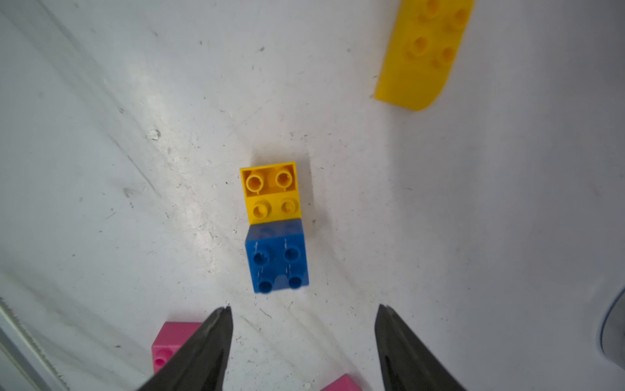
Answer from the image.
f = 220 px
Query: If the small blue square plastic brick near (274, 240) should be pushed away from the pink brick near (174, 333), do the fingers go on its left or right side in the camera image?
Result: left
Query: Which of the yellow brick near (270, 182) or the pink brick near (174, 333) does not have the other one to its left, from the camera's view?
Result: the pink brick
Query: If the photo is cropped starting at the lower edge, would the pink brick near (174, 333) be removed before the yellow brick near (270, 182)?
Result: yes
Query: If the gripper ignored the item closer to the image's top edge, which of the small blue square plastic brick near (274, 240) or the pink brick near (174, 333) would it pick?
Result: the pink brick
